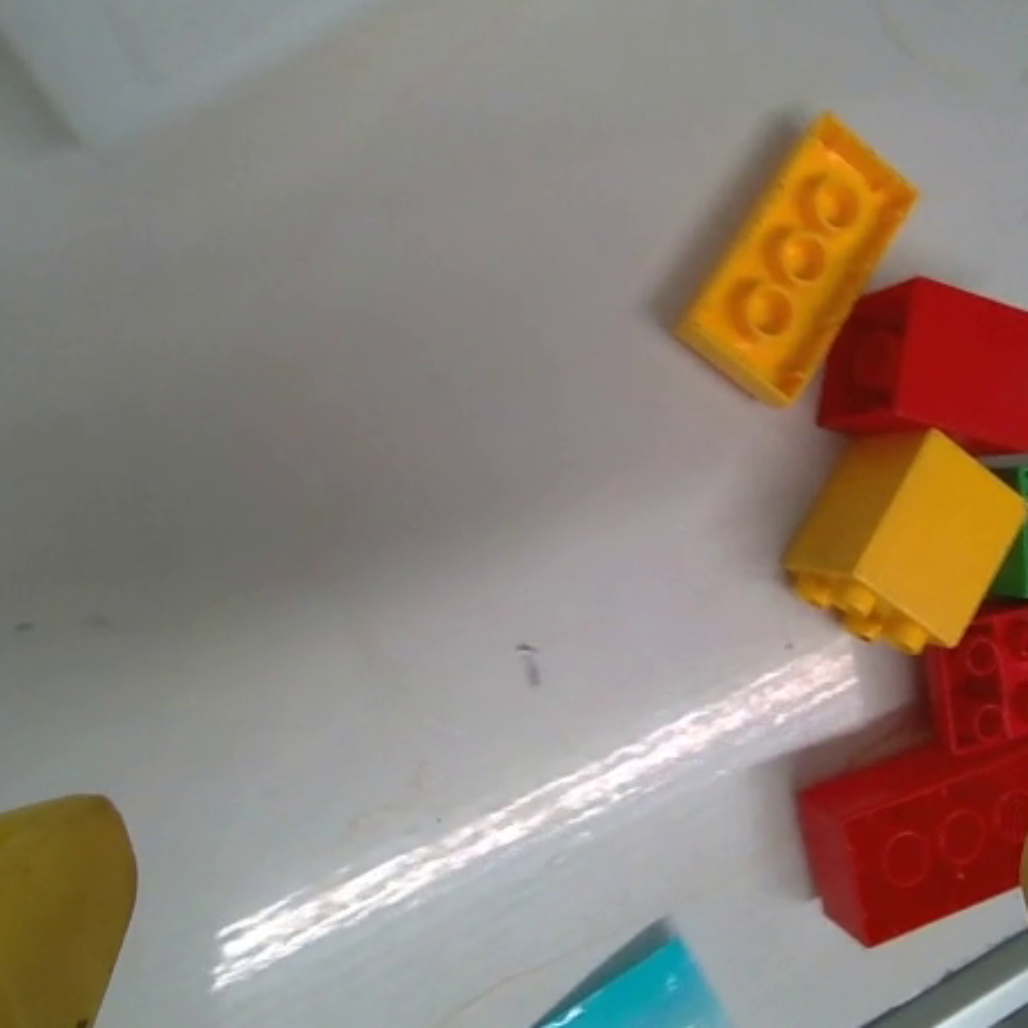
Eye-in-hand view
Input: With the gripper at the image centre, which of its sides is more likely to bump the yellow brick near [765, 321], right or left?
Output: right
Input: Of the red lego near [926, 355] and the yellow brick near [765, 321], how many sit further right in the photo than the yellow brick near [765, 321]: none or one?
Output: one
